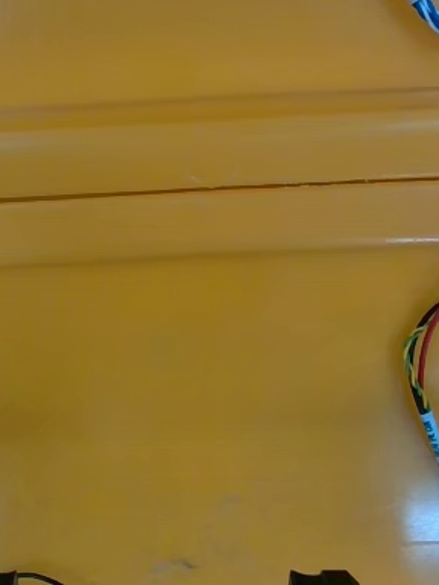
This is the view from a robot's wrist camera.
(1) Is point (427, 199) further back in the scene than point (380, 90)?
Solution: no
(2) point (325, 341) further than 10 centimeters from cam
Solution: yes
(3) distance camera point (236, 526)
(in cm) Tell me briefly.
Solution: The depth of point (236, 526) is 24.0 centimeters.
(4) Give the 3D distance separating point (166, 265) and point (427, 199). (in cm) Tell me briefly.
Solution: Measured in 3D, the distance from point (166, 265) to point (427, 199) is 9.3 centimeters.
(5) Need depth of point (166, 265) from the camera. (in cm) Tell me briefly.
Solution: Looking through the camera, point (166, 265) is about 20.7 centimeters away.
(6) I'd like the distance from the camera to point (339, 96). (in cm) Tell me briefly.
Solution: Relative to the camera, point (339, 96) sits at a depth of 19.5 centimeters.
